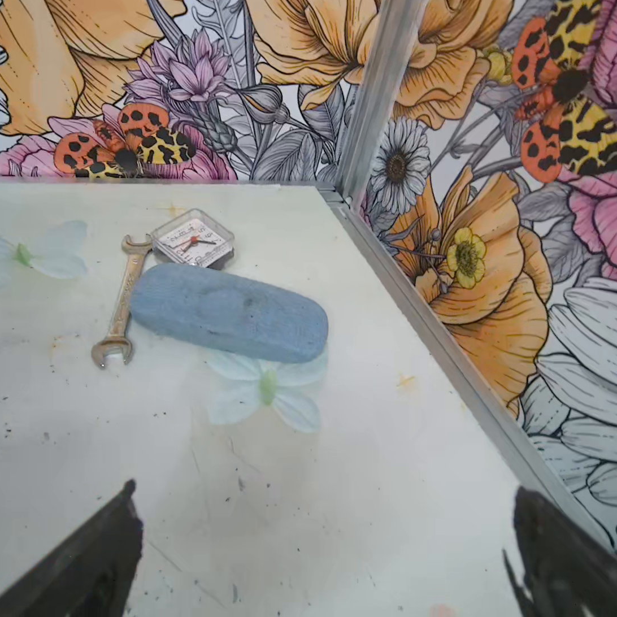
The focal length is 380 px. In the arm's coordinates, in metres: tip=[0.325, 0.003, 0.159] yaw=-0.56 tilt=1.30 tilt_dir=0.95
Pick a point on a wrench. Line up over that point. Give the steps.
Wrench: at (116, 342)
Where the gripper would land: below the picture
Offset right in the picture ≈ -0.124 m
Offset up in the picture ≈ 0.156 m
Picture right, in the arm's axes = (cos(yaw), sin(yaw)) = (cos(-0.56), sin(-0.56)) = (0.847, -0.531)
Picture up, in the arm's axes = (-sin(yaw), cos(yaw)) = (0.531, 0.847)
Move = offset right × picture right + offset up × picture up = -0.124 × (0.847, -0.531) + 0.156 × (0.531, 0.847) = (-0.022, 0.198) m
Target = tip + move = (0.325, 0.003) + (-0.022, 0.198) = (0.303, 0.201) m
Distance to move = √((-0.022)² + 0.198²) = 0.199 m
Lined up to begin with (within 0.02 m)? 0.199 ≥ 0.02, so no
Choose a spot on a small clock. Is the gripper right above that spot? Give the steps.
Small clock: at (191, 239)
Where the gripper would land: below the picture
Offset right in the picture ≈ -0.095 m
Offset up in the picture ≈ 0.266 m
Picture right, in the arm's axes = (cos(yaw), sin(yaw)) = (cos(-0.56), sin(-0.56)) = (0.847, -0.531)
Picture up, in the arm's axes = (-sin(yaw), cos(yaw)) = (0.531, 0.847)
Move = offset right × picture right + offset up × picture up = -0.095 × (0.847, -0.531) + 0.266 × (0.531, 0.847) = (0.061, 0.276) m
Target = tip + move = (0.325, 0.003) + (0.061, 0.276) = (0.386, 0.279) m
Distance to move = √(0.061² + 0.276²) = 0.283 m
Lined up (within 0.02 m)? 0.283 ≥ 0.02, so no
